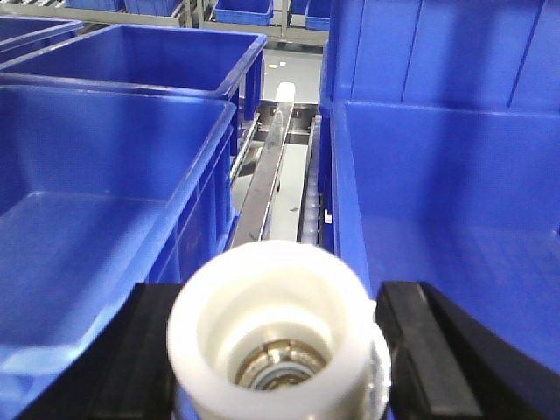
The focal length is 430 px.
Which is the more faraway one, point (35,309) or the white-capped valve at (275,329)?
Probably point (35,309).
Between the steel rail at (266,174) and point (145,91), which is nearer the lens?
Point (145,91) is nearer.
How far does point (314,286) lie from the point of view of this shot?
Looks like 10.4 cm.
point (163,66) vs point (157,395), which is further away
That would be point (163,66).
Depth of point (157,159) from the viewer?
Estimated at 61.2 cm.
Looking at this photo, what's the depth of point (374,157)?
58.0 cm or so.
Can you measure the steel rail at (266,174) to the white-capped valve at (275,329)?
They're about 59.6 cm apart.
